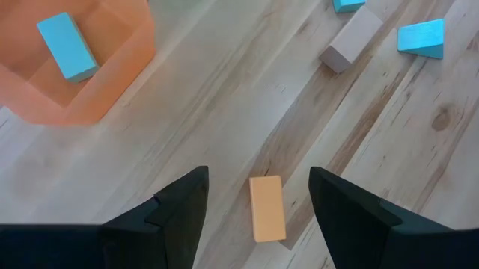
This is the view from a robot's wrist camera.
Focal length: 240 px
left/right shift for the orange block = 0.015 m to the right.
Fingers up or down in cam image for the orange block = Down.
the orange block along-axis distance ahead of gripper = 0.098 m.
